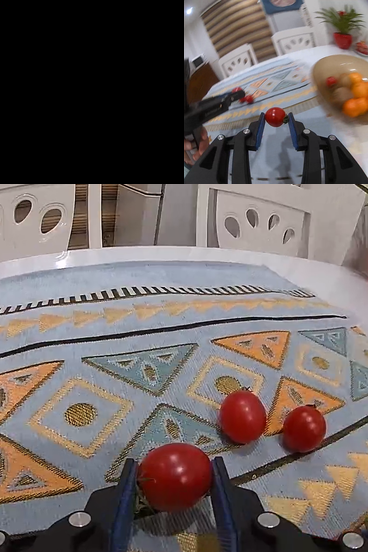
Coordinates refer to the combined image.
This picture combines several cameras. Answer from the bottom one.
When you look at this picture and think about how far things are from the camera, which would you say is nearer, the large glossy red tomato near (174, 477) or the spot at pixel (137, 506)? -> the large glossy red tomato near (174, 477)
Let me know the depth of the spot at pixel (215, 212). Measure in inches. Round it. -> approx. 22 inches
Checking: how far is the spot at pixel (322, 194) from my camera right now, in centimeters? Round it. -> approx. 66 centimeters
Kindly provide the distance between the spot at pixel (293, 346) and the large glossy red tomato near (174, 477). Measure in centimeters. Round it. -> approx. 19 centimeters
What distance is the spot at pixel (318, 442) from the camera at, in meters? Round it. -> approx. 0.16 meters
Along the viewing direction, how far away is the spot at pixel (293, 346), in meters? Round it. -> approx. 0.25 meters
